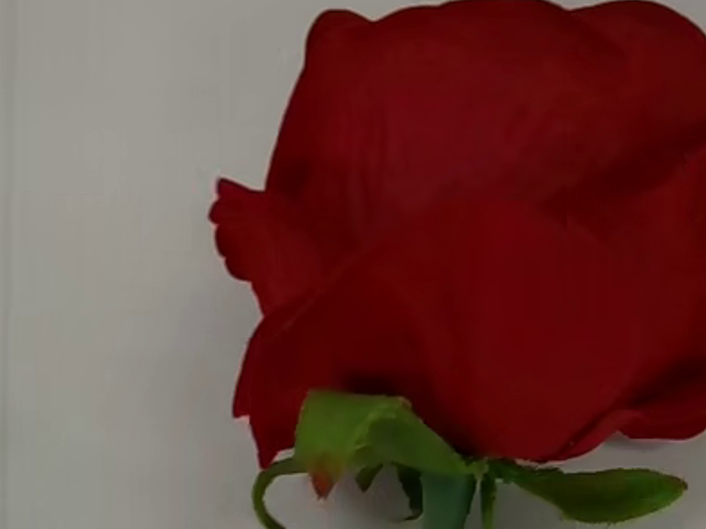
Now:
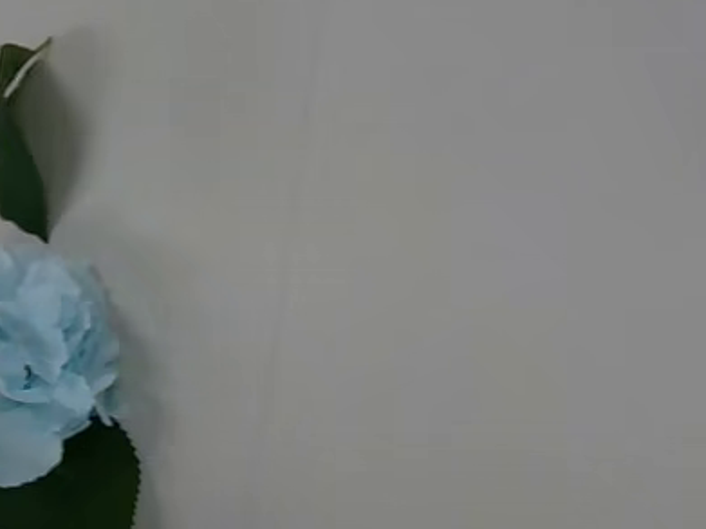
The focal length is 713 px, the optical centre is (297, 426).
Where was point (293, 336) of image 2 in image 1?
[31, 359]
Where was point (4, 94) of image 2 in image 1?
out of view
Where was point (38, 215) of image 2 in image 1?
out of view
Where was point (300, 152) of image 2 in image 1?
[3, 42]
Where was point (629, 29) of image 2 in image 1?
out of view
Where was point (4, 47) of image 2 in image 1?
out of view
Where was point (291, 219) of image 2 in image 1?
[2, 157]
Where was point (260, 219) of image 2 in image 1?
out of view
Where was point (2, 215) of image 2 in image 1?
out of view
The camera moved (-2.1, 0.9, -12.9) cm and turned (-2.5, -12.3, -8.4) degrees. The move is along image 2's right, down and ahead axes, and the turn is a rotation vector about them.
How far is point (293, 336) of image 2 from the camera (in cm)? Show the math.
Match in image 1: (31, 359)
Lens distortion: small
Corrected for the turn = (31, 359) rotated by (2.5, 12.3, 8.4) degrees = (207, 306)
Disparity in x = 207 − 293 = -86 px
Pixels from centre = 207 − 297 = -90 px
Depth = (focal length × move right − pixels from centre × move ahead) ÷ disparity = (713 × (-2.1) − (-90) × (-12.9)) ÷ (-86) = (-1497.3 − 1161) ÷ (-86) = -2658.3 ÷ (-86) = 30.9 cm
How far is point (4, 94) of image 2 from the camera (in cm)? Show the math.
Match in image 1: out of view, so can't triangulate
Estimated depth ≈ 36.0 cm
